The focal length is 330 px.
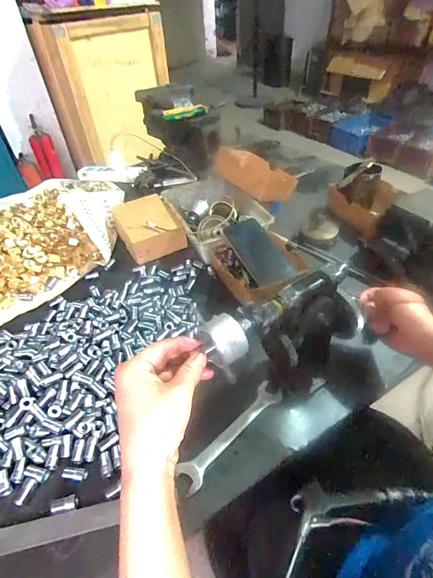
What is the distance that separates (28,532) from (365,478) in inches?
17.65

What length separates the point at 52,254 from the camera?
694 mm

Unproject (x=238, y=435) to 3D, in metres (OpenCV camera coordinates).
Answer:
(0.027, 0.184, 0.409)

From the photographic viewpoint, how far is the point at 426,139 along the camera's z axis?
2315 millimetres

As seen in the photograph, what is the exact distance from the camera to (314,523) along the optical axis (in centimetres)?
45.2

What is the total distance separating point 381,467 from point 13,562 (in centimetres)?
48.7

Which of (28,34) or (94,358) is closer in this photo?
(94,358)

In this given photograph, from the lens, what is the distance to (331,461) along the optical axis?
51.8 cm

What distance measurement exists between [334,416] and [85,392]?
332mm

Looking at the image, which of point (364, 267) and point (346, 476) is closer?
point (346, 476)

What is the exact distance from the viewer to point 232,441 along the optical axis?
406 millimetres

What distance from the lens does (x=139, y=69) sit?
1881mm

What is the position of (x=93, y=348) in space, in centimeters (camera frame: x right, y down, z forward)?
(-18.4, 8.8, 48.2)

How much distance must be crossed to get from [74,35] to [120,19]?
0.26 m

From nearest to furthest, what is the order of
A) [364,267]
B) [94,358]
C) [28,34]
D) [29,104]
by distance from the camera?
1. [94,358]
2. [364,267]
3. [28,34]
4. [29,104]

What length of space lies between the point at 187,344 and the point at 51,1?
2303mm

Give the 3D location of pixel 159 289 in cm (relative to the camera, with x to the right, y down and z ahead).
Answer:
(-10.8, 0.0, 61.5)

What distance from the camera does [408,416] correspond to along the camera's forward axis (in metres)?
0.99

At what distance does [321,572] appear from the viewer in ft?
1.34

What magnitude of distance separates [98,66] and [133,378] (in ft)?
6.76

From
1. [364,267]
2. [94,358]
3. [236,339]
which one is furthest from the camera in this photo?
[364,267]

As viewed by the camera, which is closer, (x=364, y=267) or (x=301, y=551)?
(x=301, y=551)

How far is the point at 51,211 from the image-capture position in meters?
0.84
